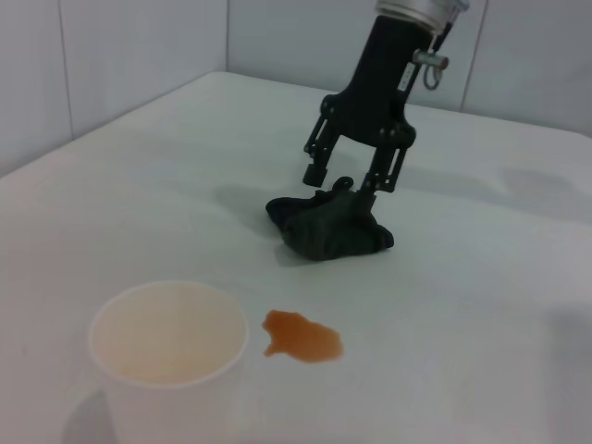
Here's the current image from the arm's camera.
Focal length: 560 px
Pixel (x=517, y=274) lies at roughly 0.487m from the camera.
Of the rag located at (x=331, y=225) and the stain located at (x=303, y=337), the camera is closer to the stain.
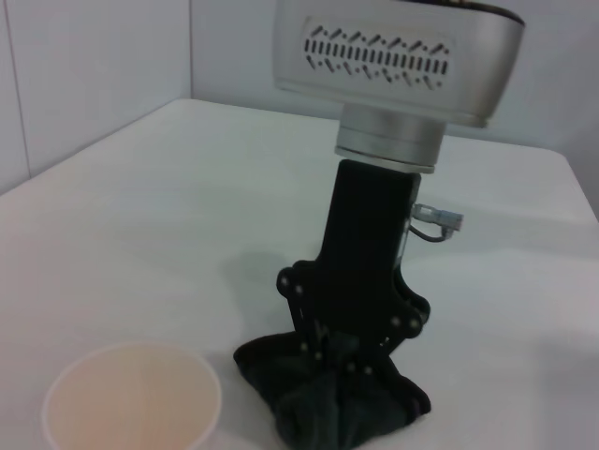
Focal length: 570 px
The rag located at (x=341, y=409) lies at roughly 0.322m from the camera.
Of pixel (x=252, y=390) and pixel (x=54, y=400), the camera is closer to pixel (x=54, y=400).
